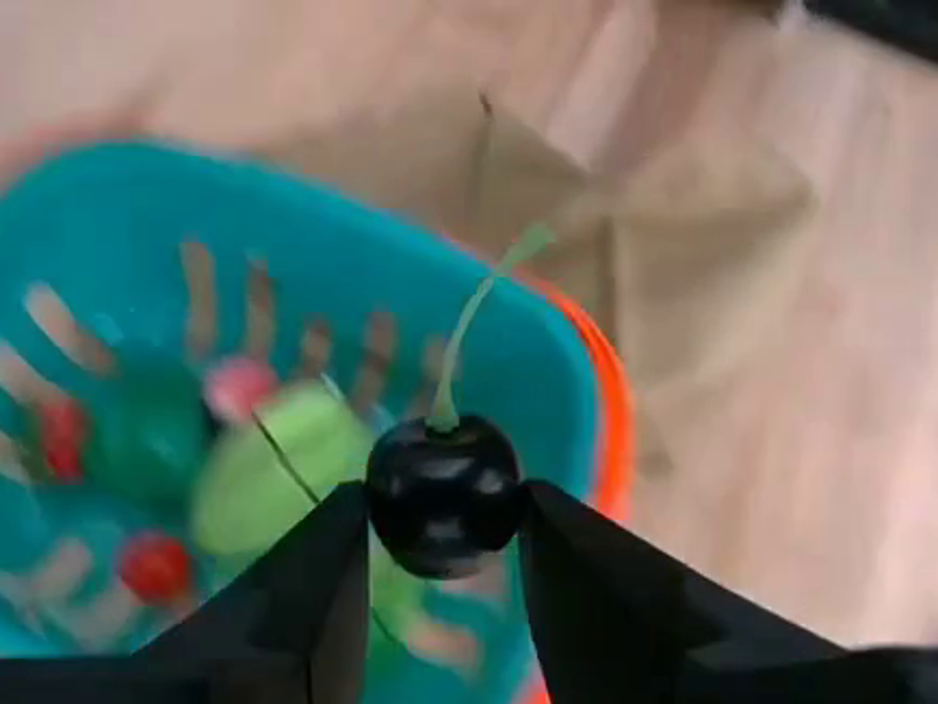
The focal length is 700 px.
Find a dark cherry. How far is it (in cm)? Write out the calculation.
Pixel: (443, 492)
Edge pixels: (435, 425), (460, 577)
Span in the image = √((460 − 435)² + (577 − 425)²) = 154 px
Physical span ≈ 2.3 cm
Distance = focal length × physical span ÷ span in the image = 700 × 2.3 ÷ 154 = 10.5 cm
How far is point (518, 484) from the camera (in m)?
0.103
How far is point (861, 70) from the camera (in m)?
0.416
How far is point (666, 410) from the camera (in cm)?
28.9
